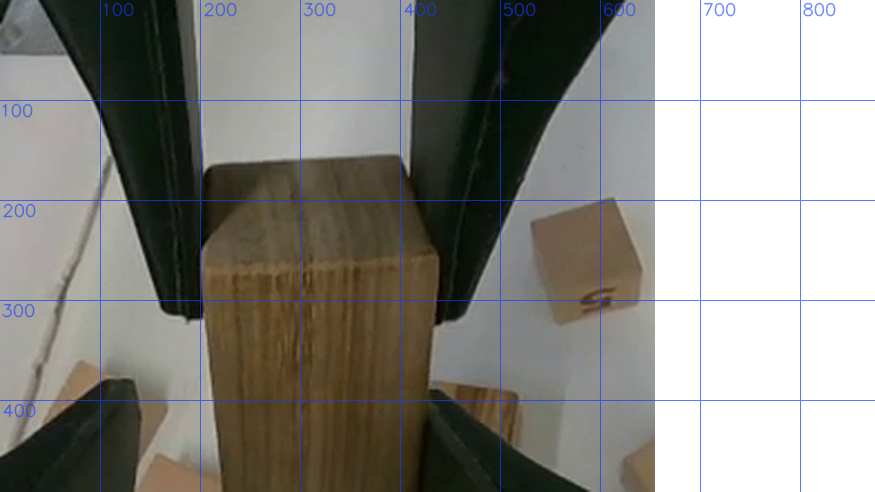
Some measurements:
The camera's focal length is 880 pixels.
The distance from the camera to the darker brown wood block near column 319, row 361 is 0.12 meters.
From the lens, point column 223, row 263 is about 0.11 meters away.
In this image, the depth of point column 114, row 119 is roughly 0.10 meters.
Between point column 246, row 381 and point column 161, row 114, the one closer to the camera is point column 161, row 114.
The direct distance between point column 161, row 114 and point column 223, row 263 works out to 0.02 meters.
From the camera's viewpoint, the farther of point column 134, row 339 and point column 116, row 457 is point column 134, row 339.
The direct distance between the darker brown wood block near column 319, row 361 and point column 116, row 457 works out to 0.04 meters.
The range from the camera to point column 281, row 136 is 0.39 meters.
